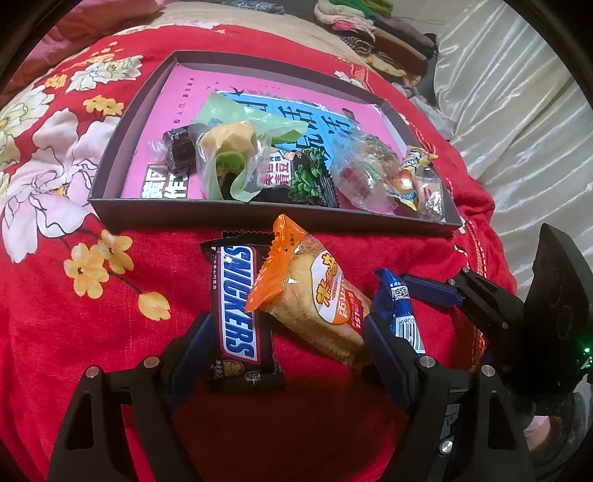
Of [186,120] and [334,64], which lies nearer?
[186,120]

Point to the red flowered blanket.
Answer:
(69,192)

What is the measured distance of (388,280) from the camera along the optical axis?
13.0 centimetres

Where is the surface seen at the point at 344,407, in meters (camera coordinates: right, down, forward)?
(0.031, 0.090, 0.110)

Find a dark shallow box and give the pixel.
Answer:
(259,213)

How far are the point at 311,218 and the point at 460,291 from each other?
5.27 inches

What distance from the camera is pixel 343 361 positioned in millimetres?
120

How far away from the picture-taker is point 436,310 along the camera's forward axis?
0.167 meters

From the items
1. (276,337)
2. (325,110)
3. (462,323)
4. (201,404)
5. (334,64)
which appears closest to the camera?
(201,404)

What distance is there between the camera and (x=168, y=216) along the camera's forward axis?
9.7 centimetres

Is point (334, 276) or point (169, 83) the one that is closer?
point (334, 276)

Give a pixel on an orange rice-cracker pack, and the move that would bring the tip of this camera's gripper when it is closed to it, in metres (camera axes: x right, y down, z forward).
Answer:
[315,297], offset (0.010, -0.017, -0.038)

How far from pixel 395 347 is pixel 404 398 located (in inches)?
0.93

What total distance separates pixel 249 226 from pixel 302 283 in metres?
0.047

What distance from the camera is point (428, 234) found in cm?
18.2

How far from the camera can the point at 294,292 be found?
89 mm

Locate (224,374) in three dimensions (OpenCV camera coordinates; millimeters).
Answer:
(-32, 57, 94)

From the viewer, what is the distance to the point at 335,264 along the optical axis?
0.109 m

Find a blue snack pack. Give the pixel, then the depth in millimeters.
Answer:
(402,308), 117 millimeters

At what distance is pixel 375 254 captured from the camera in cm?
15.2

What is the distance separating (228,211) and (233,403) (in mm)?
94
